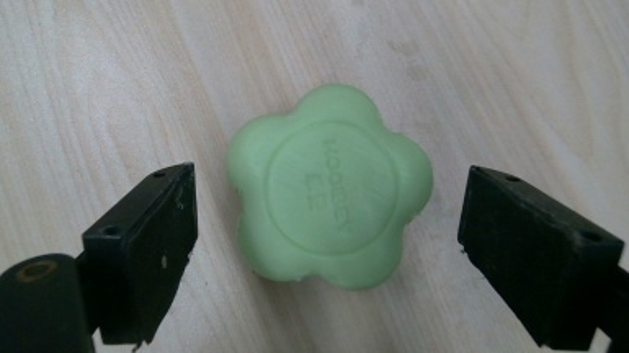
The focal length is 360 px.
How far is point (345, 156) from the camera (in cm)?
10.3
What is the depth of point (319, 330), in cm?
13.4
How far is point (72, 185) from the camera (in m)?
0.133
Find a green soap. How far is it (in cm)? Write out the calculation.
Location: (330, 177)
Edge pixels: (236, 187), (432, 187)
Size in pixels = 432 - 236 = 196 px
Real size ~ 5.9 cm
Distance = focal length * real size / size in pixels = 360 * 5.9 / 196 = 10.8 cm
